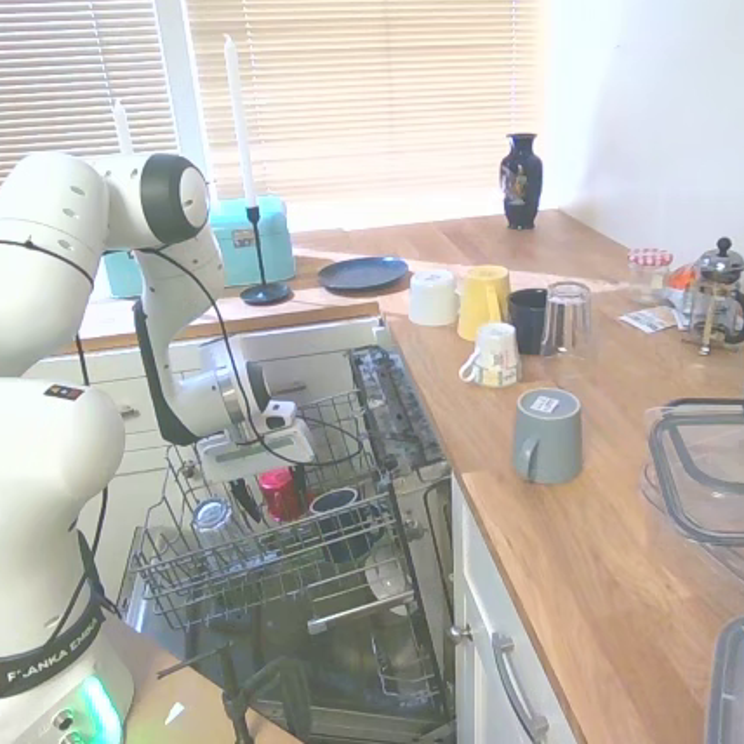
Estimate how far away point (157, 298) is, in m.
0.92
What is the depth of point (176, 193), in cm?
74.2
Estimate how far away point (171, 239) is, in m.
0.77
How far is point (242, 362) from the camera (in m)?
1.08
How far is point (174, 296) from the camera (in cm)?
91.4
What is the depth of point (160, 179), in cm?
73.8
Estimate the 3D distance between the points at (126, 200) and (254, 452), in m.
0.58
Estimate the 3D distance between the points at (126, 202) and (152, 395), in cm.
36.2
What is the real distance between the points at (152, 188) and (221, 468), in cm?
61.8
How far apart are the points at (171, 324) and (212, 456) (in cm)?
34.8
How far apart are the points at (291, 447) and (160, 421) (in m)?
0.25
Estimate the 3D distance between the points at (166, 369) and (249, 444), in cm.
25.9
